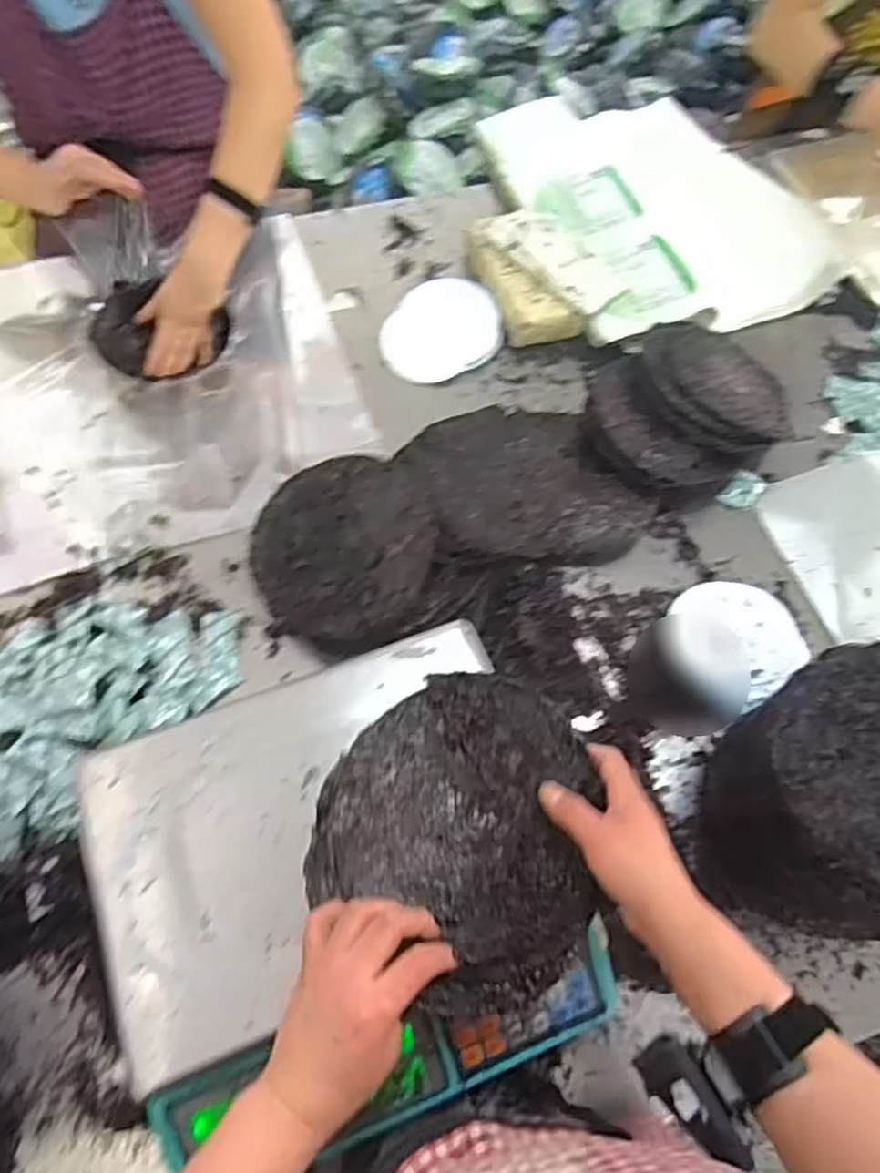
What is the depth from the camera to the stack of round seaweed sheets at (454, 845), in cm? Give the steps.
Edges: (454, 673), (454, 1018)
Physical span across the view ≈ 24.1 cm
Apparent span = 1018 - 673 = 345 px
Focal length ≈ 730 px
Depth = focal length · physical span / apparent span = 730 · 24.1 / 345 = 51.0 cm
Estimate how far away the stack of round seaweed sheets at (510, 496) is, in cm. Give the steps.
Edges: (422, 481), (650, 501)
Physical span across the view ≈ 26.0 cm
Apparent span = √((650 - 422)² + (501 - 481)²) = 229 px
Depth = focal length · physical span / apparent span = 730 · 26.0 / 229 = 82.9 cm
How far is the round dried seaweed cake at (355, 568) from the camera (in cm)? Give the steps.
Edges: (343, 456), (343, 658)
Physical span across the view ≈ 21.4 cm
Apparent span = 658 - 456 = 202 px
Depth = focal length · physical span / apparent span = 730 · 21.4 / 202 = 77.3 cm
